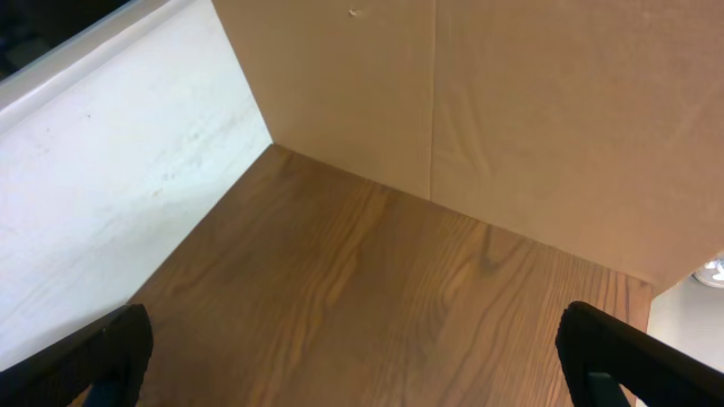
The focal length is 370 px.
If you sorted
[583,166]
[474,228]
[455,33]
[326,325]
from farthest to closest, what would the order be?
[474,228] > [326,325] > [583,166] > [455,33]

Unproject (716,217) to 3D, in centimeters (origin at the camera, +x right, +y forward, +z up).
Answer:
(43.2, 43.9, -1.9)

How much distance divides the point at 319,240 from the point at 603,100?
1.660 ft

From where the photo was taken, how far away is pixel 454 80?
48.6cm

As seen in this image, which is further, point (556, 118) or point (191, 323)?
point (191, 323)

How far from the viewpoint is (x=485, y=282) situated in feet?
2.054

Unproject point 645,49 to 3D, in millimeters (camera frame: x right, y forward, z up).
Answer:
(273, 345, 145)

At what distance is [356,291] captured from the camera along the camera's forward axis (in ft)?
2.122

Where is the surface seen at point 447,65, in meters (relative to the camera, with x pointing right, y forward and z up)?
(0.115, 0.473, 0.177)

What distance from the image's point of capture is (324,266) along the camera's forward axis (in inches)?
26.93

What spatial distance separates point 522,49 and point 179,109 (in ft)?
1.829

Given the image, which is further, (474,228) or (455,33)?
(474,228)

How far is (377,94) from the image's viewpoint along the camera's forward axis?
58.1 centimetres

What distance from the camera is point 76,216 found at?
56.1 cm

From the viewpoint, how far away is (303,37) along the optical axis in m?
0.569

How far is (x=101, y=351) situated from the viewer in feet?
0.258

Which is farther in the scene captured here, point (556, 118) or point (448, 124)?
point (448, 124)

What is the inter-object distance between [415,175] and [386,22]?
0.979ft

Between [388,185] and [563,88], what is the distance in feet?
1.341

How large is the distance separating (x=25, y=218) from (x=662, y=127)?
2.638 feet

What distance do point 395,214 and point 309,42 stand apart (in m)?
0.351

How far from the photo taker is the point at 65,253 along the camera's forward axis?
0.565 metres

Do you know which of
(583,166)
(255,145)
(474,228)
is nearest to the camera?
(583,166)
